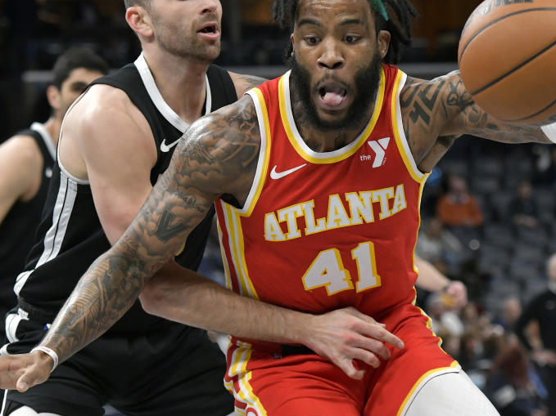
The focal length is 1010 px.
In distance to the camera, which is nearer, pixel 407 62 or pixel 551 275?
pixel 551 275

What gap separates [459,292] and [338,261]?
9.48 ft

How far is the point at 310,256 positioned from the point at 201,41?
36.4 inches

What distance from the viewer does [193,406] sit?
3588mm

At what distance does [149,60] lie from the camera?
358cm

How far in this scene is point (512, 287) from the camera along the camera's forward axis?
13.3 metres

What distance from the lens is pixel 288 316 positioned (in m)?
3.04

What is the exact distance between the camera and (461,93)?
123 inches

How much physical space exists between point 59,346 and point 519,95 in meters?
1.50

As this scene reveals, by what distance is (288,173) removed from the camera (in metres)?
3.02

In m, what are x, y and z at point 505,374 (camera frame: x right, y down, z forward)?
(1.98, 1.45, 8.79)

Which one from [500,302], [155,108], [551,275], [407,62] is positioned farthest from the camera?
[407,62]

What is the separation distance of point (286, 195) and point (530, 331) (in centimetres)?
693

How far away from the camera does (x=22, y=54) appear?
17708 millimetres

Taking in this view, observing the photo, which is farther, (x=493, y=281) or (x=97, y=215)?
(x=493, y=281)

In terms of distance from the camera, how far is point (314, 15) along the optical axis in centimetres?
299

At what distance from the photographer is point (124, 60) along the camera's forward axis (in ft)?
55.0

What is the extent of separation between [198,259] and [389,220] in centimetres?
90

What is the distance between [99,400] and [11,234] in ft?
4.17

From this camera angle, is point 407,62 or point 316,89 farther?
point 407,62

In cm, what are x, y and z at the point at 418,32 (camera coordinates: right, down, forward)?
(357, -446, 2555)

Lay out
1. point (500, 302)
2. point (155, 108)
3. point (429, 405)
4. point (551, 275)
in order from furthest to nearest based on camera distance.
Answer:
point (500, 302) → point (551, 275) → point (155, 108) → point (429, 405)

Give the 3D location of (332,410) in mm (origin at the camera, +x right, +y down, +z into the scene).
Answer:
(158, 584, 2925)
